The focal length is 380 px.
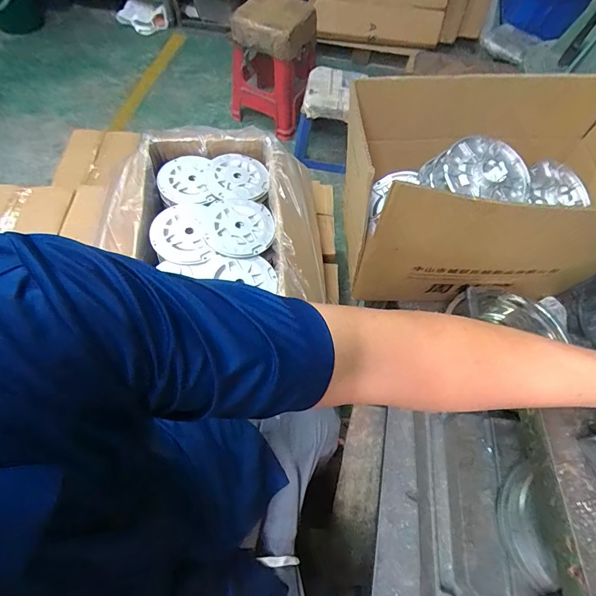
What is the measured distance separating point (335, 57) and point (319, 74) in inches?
25.15

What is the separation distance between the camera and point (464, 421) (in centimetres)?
60.2

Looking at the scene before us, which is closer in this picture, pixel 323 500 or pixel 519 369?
pixel 519 369

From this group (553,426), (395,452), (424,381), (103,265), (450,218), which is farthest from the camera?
(395,452)

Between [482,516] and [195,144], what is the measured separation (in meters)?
0.839

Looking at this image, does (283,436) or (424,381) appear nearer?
(424,381)

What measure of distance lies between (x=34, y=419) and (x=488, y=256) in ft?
2.095

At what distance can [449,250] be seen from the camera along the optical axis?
62.5 centimetres

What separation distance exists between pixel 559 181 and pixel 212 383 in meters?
0.652

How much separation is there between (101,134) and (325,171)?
100.8cm

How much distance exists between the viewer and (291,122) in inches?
70.52

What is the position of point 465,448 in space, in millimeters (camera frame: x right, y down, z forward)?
(260, 234, 584)

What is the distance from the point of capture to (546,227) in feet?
1.781

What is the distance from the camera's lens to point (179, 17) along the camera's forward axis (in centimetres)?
212.4

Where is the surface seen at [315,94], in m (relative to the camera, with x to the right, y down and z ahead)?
(0.073, -0.842, 1.563)

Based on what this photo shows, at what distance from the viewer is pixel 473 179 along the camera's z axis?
559 millimetres

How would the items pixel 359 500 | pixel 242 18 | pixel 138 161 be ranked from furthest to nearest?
pixel 242 18 > pixel 359 500 > pixel 138 161

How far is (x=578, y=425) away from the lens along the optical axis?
364mm

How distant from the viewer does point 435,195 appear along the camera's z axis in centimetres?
52.2

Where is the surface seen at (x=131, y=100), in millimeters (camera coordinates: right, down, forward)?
(-880, -1043, 1990)

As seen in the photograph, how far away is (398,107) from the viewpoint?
2.193 ft

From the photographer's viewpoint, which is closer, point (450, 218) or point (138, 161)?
point (450, 218)
